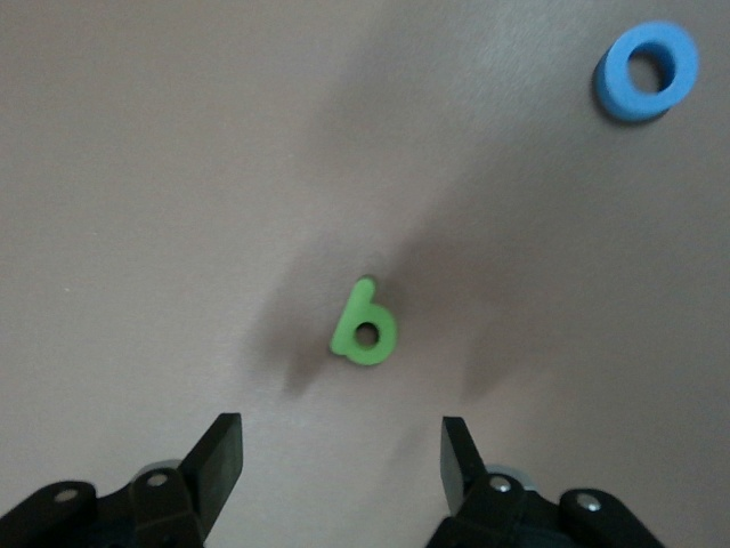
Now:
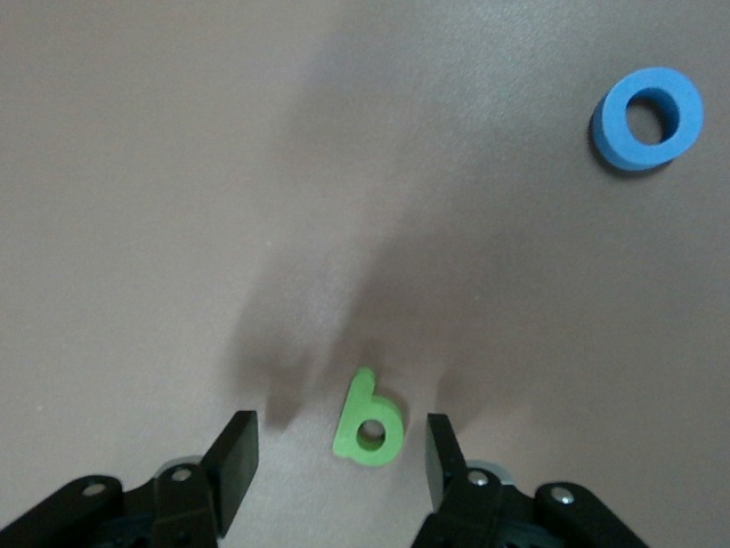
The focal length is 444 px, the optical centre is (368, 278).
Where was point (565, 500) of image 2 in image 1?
on the gripper
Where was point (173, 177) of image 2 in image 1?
[209, 86]
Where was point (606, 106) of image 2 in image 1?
[609, 59]
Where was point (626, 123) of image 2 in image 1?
[627, 75]
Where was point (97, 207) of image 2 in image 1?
[136, 108]
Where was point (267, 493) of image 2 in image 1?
[268, 383]
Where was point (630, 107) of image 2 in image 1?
[631, 60]
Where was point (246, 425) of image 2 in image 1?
on the gripper
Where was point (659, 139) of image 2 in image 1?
[657, 89]
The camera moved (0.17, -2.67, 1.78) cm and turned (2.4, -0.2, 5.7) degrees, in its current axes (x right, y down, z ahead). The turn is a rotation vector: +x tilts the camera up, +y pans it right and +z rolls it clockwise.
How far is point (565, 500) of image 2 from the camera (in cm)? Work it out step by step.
In image 1: it moves with the camera, so can't triangulate
Depth by eye ≈ 10.2 cm
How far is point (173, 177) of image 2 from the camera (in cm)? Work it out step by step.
In image 1: (209, 86)
Lens distortion: small
With the camera's turn undone = (209, 86) rotated by (-2.4, 0.2, -5.7) degrees = (196, 124)
Parallax in y = 124 - 177 = -53 px
Pixels from centre = 124 - 278 = -154 px
Depth = (focal length * move down - pixels from centre * move ahead) / parallax = (444 * (-2.67) - (-154) * 1.78) / (-53) = (-1185.48 - (-274.12)) / (-53) = -911.36 / (-53) = 17.2 cm
